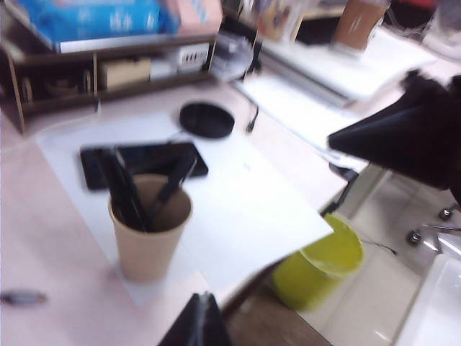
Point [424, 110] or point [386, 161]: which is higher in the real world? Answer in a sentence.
The one that's higher is point [424, 110].
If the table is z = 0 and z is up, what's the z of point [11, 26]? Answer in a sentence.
Measured up from the table, point [11, 26] is at 119 millimeters.
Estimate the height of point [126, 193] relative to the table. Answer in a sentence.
Measured up from the table, point [126, 193] is at 102 millimeters.
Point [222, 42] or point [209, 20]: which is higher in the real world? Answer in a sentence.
The one that's higher is point [209, 20].
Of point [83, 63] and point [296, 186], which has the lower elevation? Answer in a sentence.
Of point [83, 63] and point [296, 186], point [296, 186] is lower.
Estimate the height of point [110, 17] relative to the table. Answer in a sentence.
Measured up from the table, point [110, 17] is at 152 millimeters.
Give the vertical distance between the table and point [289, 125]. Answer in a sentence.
Measured up from the table, point [289, 125] is at 0 millimeters.
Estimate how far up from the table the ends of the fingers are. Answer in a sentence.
To bring its tips level with the table, the hand must descend 237 millimeters.
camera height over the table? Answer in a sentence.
The camera is 327 millimeters above the table.
